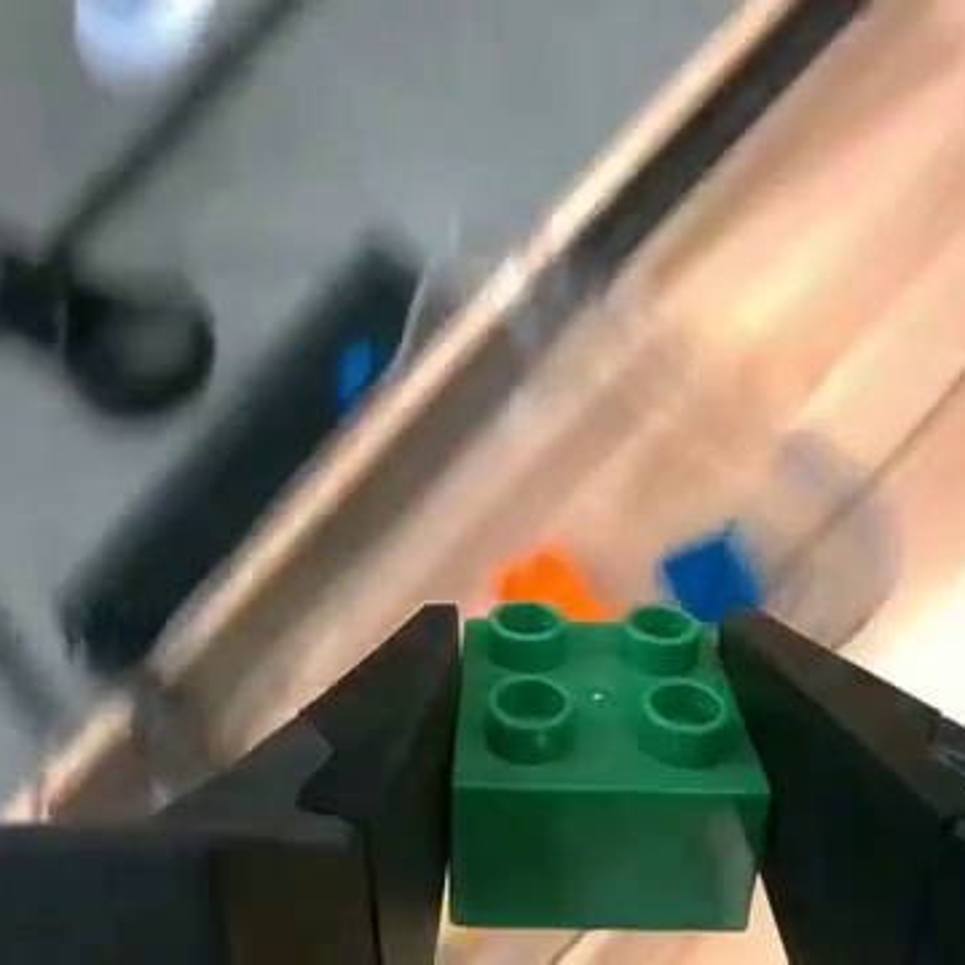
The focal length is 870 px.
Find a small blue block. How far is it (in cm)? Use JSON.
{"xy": [709, 577], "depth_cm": 32.0}
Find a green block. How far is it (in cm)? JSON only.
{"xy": [607, 778], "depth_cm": 8.3}
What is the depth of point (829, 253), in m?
0.357
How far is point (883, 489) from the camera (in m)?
0.337
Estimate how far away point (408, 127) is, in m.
1.386
